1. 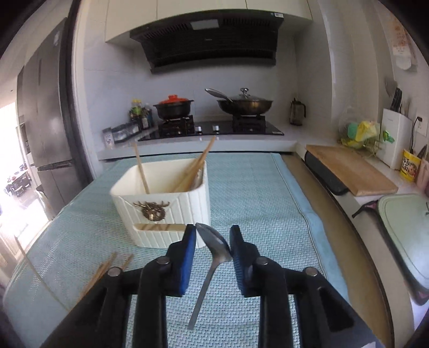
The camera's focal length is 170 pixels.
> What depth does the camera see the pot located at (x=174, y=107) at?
about 84.4 centimeters
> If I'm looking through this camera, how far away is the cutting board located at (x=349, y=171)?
about 33.0 centimeters
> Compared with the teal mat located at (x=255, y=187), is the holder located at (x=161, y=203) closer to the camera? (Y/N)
Y
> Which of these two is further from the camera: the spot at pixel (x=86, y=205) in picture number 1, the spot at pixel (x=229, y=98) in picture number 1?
the spot at pixel (x=229, y=98) in picture number 1
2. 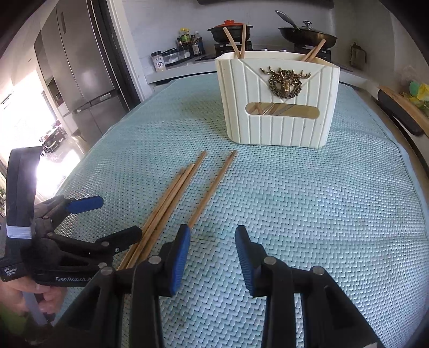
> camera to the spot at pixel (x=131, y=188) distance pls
about 22.2 centimeters
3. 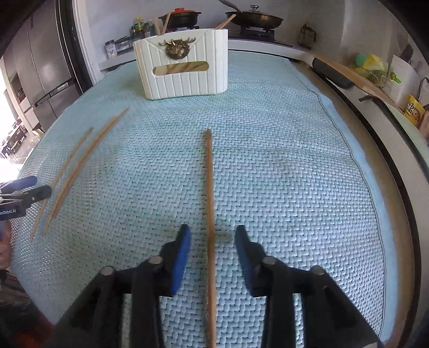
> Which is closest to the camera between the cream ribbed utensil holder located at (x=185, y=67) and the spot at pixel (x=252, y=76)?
the cream ribbed utensil holder located at (x=185, y=67)
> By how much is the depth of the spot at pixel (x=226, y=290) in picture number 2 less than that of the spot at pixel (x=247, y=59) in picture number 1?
72.5 centimeters
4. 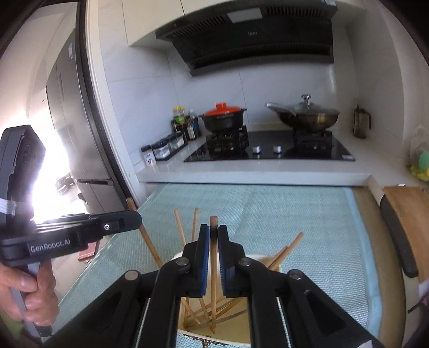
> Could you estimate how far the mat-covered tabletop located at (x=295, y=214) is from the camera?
about 41.2 centimeters
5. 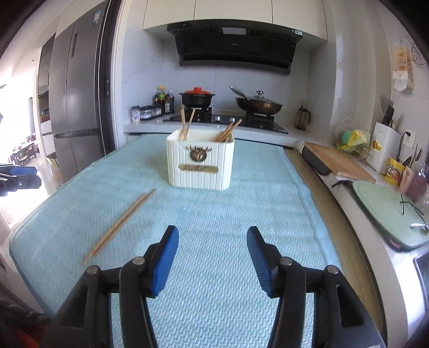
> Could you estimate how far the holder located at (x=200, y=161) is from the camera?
about 37.8 centimeters
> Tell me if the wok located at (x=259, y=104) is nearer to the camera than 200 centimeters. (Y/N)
Y
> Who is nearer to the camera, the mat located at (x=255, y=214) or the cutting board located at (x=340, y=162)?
the mat
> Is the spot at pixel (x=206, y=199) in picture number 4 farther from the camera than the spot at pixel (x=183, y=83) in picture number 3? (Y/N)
Y
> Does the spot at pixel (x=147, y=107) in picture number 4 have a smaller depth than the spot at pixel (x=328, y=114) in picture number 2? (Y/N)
N
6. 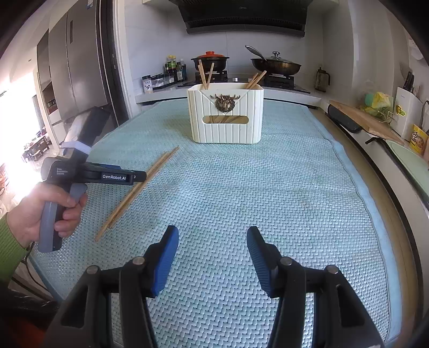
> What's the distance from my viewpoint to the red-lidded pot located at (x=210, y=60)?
about 79.9 centimeters
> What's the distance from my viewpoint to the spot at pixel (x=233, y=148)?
about 35.3 centimeters
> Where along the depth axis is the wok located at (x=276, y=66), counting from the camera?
about 69.2 centimeters
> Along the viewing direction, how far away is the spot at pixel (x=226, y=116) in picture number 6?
about 32.0 centimeters
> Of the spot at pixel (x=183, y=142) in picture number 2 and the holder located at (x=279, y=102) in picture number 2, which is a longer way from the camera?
the spot at pixel (x=183, y=142) in picture number 2
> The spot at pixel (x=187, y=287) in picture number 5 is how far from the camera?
about 20.1 centimeters
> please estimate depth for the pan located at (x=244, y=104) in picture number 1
about 74.5 centimeters
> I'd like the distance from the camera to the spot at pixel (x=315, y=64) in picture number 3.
about 38.6 centimeters
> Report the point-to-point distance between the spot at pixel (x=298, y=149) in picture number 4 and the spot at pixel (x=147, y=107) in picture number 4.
about 82.1 centimeters
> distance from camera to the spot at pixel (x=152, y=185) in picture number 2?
about 21.8 centimeters
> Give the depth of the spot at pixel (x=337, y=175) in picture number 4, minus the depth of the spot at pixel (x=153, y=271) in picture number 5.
36.1 centimeters
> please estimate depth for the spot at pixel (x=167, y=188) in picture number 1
about 35.2 centimeters
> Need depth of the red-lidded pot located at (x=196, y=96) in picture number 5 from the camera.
about 96.2 centimeters
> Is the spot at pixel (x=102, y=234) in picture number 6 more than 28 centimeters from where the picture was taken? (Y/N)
N
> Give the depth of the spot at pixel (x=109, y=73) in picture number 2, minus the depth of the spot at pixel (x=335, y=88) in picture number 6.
-11.5 centimeters
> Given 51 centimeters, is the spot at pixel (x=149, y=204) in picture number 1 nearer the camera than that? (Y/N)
Y
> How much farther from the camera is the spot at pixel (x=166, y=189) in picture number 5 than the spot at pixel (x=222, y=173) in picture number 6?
13.0 centimeters
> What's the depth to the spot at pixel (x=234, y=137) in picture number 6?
about 35.0 centimeters
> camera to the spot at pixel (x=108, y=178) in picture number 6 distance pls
about 18.0 centimeters
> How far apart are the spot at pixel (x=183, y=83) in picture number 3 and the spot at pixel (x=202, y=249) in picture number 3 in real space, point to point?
about 26.2 centimeters
